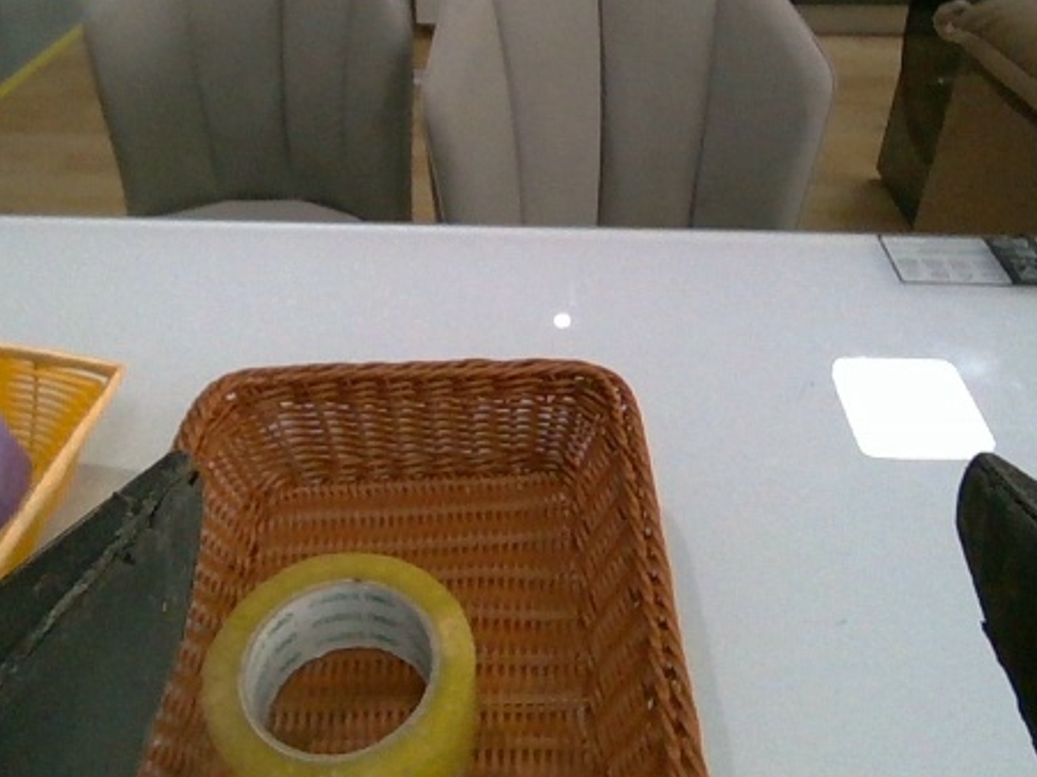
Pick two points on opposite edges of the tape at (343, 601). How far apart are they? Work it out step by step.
True size ~ 11.1 cm
Edge pixels: (203, 683), (474, 683)
Apparent size = 474 - 203 = 271 px
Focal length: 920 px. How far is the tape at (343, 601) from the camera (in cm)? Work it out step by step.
Distance from the camera = focal length * true size / apparent size = 920 * 11.1 / 271 = 37.7 cm
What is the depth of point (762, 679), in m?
0.440
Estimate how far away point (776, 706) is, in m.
0.428
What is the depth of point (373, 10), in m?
1.167
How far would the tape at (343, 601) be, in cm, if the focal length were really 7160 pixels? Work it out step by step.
Distance from the camera = focal length * true size / apparent size = 7160 * 11.1 / 271 = 293.3 cm
